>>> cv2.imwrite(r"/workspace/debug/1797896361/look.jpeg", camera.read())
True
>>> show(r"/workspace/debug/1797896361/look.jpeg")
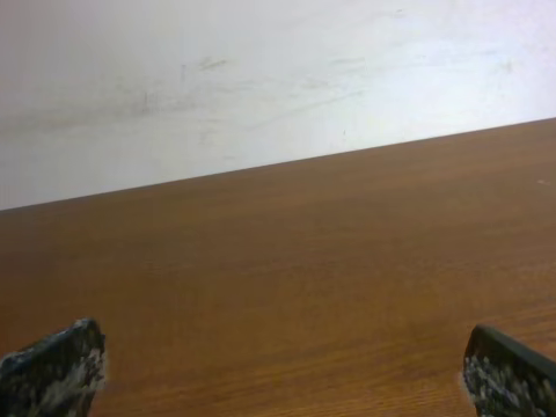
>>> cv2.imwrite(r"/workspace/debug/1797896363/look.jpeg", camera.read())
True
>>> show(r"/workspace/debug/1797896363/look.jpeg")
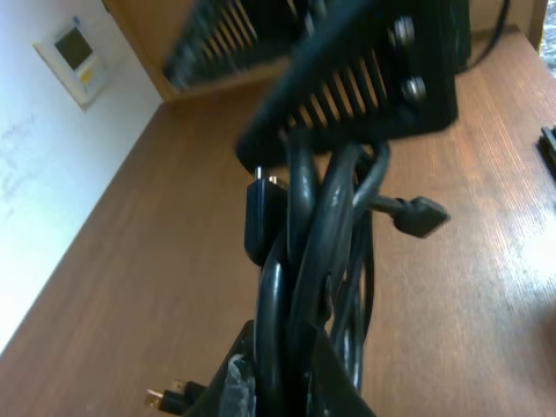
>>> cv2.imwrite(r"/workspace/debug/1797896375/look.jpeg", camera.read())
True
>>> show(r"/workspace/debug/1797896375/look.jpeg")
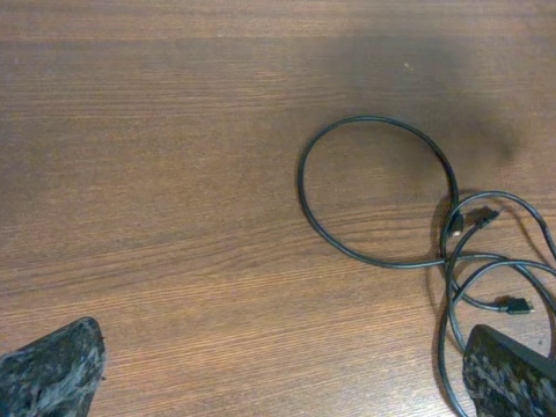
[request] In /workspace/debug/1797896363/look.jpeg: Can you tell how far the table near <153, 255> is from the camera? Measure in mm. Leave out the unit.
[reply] 582
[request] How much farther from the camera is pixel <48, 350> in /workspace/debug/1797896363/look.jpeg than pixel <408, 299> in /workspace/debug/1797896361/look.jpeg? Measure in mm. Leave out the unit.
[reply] 192
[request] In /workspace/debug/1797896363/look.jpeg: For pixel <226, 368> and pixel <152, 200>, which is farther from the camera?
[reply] pixel <152, 200>
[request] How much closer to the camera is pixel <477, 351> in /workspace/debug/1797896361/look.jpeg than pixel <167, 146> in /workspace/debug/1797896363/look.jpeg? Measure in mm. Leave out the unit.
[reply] 716
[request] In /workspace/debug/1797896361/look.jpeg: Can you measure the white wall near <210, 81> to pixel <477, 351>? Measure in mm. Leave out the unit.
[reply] 548
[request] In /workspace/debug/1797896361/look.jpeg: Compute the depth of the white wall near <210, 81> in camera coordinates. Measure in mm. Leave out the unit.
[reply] 566
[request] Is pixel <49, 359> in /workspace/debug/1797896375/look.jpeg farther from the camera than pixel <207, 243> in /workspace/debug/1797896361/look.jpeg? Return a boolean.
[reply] False
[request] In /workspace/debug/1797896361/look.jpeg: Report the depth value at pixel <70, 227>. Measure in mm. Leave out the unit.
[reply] 554
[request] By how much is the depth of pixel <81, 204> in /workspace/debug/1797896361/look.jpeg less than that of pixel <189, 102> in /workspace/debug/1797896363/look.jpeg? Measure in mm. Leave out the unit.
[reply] 309
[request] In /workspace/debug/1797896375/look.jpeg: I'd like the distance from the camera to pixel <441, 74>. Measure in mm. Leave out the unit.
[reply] 482
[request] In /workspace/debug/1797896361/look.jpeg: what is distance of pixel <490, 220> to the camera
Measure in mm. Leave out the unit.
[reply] 406
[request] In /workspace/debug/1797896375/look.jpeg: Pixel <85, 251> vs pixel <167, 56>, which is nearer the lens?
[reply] pixel <85, 251>
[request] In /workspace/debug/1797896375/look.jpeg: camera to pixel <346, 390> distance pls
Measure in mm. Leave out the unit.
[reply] 322
